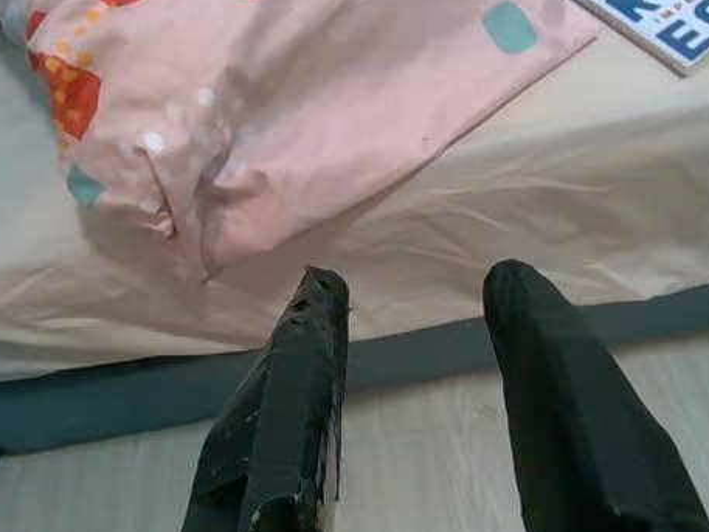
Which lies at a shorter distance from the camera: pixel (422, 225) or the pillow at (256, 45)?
the pillow at (256, 45)
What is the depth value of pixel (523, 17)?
I'd estimate 58.2 cm.
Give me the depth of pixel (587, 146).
The depth is 53.7 cm.
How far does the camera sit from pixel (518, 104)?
I'd estimate 55.6 cm.
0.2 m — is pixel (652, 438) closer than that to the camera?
yes
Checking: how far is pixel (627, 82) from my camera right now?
That's 54.8 cm.
